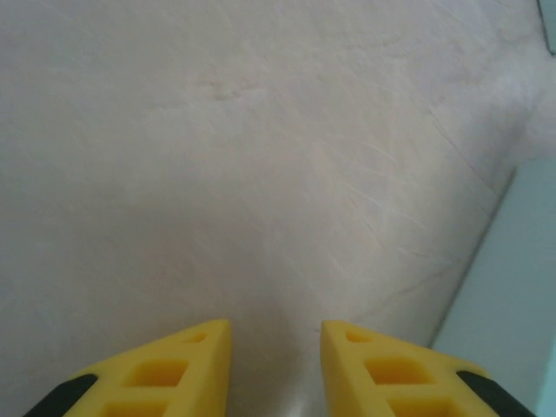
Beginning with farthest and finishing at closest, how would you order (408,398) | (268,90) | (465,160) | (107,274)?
(465,160) → (268,90) → (107,274) → (408,398)

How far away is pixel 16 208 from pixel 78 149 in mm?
20

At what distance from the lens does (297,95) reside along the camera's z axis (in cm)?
11.1

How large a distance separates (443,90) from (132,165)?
0.396 feet

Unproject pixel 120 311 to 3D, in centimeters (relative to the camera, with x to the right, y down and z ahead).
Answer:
(-3.9, 2.6, 8.6)

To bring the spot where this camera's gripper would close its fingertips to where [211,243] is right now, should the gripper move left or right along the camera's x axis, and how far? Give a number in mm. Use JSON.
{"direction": "left", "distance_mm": 18}

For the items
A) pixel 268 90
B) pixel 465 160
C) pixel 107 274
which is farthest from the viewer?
pixel 465 160

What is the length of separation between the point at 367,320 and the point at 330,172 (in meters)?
0.050

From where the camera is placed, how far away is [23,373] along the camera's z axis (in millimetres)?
77

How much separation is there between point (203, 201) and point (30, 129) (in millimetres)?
46

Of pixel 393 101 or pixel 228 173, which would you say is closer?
pixel 228 173

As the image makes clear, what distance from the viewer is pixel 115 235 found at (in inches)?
3.45

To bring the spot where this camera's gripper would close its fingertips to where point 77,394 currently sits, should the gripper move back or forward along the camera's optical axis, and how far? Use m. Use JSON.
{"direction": "back", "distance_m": 0.034}

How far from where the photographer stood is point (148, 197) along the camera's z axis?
9.2 cm

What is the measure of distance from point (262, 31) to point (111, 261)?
0.084m

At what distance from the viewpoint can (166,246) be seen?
0.301ft

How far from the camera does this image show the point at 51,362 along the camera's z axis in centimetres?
8.0

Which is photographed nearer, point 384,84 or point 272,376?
point 272,376

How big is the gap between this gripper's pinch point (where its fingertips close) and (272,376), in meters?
0.014

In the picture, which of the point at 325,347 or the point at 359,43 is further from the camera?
the point at 359,43

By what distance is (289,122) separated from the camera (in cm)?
10.9

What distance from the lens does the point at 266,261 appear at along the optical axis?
10.1cm

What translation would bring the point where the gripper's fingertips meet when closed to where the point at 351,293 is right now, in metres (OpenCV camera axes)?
(0.025, -0.008, 0.018)

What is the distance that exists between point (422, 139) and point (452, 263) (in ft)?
0.158

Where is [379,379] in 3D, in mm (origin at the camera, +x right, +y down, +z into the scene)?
(23, 36, 73)

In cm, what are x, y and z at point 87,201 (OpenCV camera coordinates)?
(-4.7, -0.2, 8.6)

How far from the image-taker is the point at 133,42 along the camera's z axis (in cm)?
9.5
